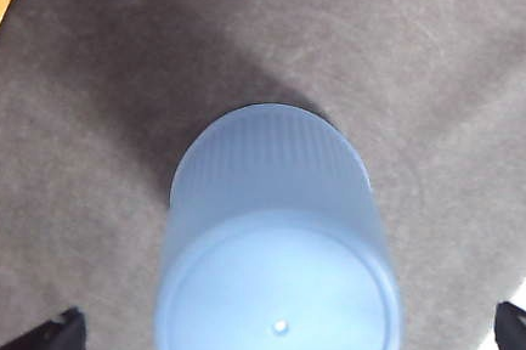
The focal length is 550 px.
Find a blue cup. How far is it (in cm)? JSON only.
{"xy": [278, 310], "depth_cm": 12.3}
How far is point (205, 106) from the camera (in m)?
0.240
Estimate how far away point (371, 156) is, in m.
0.248
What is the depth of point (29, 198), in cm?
24.4
